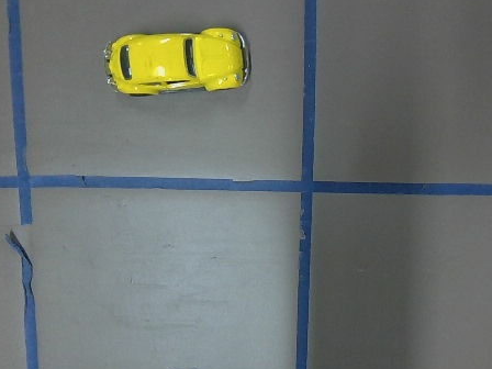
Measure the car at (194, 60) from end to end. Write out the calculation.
Real size ≈ 11.4 cm
Endpoints: (105, 67), (249, 56)
Apparent size = sqrt((249 - 105)^2 + (67 - 56)^2) = 144 px
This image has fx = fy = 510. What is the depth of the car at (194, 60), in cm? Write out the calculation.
Depth = focal length * real size / apparent size = 510 * 11.4 / 144 = 40.4 cm
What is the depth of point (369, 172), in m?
0.440
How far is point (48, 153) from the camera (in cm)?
43.0
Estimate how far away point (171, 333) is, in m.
0.457
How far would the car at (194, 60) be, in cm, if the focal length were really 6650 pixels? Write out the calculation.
Depth = focal length * real size / apparent size = 6650 * 11.4 / 144 = 526.5 cm
